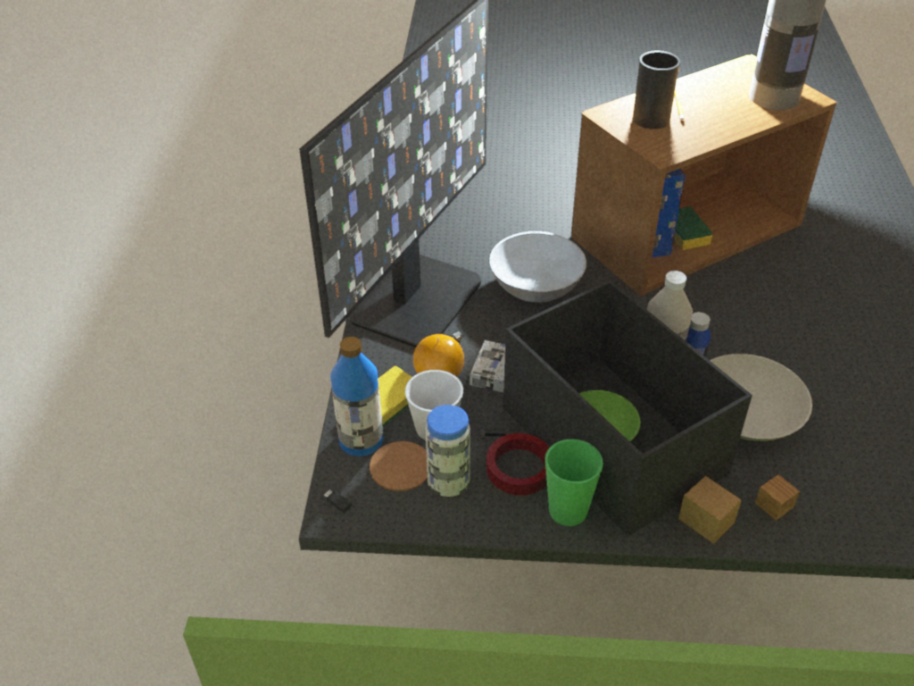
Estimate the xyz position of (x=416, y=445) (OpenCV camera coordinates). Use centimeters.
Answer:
(-6.2, 15.7, 149.4)

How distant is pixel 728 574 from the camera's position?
212.1 cm

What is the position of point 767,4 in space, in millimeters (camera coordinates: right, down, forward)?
(835, -909, 2625)

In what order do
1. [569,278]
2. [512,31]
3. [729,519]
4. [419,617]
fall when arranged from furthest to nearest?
[512,31] > [419,617] > [569,278] > [729,519]

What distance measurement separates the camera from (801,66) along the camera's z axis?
164.9 centimetres

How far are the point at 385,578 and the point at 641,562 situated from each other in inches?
34.95

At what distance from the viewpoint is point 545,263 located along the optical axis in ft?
5.906

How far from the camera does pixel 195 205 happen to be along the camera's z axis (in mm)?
3142

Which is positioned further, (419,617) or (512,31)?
(512,31)

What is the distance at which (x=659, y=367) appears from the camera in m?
1.490

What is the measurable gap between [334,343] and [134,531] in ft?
2.420

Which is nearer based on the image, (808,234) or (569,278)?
(569,278)

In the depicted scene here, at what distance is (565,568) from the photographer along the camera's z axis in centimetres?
213.6

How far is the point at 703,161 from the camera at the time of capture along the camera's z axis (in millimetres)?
1966

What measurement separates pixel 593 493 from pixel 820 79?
4.770ft

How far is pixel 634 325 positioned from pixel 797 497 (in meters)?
0.344

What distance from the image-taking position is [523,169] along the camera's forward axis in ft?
6.736

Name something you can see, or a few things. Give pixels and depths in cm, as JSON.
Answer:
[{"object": "cube", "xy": [776, 497], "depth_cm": 137.3}, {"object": "box", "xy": [709, 509], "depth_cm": 133.9}]
